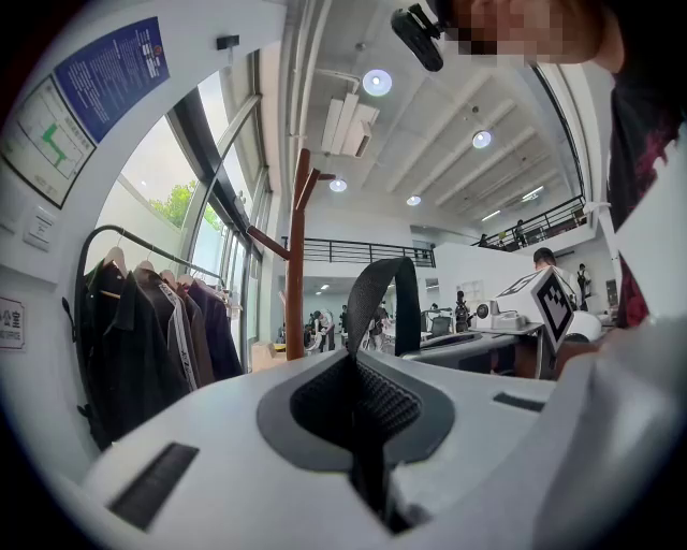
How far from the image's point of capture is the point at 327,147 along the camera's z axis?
3.424 meters

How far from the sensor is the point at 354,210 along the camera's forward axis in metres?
5.547

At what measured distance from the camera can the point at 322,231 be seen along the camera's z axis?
5113 mm

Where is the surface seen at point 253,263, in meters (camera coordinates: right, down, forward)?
(-1.955, -0.213, 3.203)

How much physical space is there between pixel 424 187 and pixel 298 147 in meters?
4.569

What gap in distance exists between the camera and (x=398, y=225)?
596.9cm

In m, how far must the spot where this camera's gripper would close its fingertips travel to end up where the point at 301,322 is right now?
0.193

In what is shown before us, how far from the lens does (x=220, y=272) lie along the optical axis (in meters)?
1.696

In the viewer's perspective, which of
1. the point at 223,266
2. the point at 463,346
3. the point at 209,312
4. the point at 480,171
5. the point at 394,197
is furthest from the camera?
the point at 394,197

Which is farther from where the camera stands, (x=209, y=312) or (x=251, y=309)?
(x=251, y=309)

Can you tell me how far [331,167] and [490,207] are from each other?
738.5 centimetres

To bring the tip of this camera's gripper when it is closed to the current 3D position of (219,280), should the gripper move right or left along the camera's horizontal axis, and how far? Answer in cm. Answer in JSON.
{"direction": "left", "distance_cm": 93.2}

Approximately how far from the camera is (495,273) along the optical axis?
390.9 centimetres

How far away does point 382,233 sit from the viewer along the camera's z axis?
18.753ft

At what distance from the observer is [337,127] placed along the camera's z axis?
2.883m

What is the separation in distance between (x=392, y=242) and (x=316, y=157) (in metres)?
3.784

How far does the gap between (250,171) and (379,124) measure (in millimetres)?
3250

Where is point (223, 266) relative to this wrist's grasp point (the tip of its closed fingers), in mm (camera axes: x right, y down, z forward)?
(-1507, -136, 1623)

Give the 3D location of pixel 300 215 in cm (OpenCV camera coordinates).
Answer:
(-9.3, -12.1, 31.8)

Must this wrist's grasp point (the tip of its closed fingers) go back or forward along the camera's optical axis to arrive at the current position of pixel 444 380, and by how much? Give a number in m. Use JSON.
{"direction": "back", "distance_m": 0.056}

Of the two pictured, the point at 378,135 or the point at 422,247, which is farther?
the point at 422,247

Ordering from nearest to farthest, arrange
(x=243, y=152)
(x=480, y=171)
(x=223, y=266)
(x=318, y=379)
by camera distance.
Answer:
(x=318, y=379) < (x=223, y=266) < (x=243, y=152) < (x=480, y=171)

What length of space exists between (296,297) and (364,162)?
5328 millimetres

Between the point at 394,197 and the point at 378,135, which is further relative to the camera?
the point at 394,197

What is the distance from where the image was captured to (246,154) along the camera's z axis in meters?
2.212

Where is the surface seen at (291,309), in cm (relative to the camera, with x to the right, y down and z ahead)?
(-9.5, 6.4, 27.4)

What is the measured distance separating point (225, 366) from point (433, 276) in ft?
22.226
